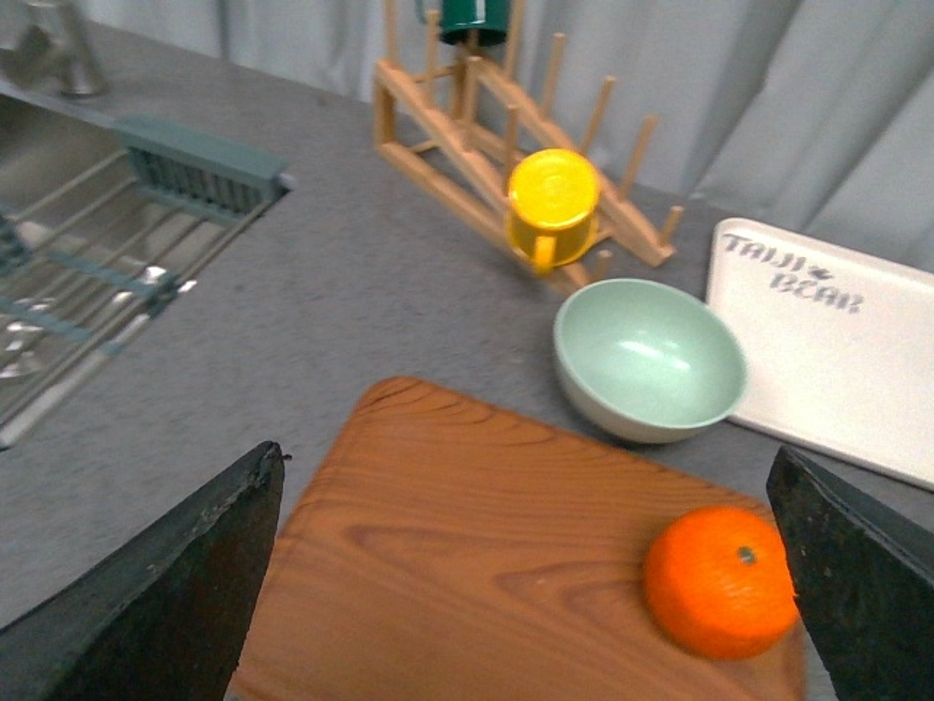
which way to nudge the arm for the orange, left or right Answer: right
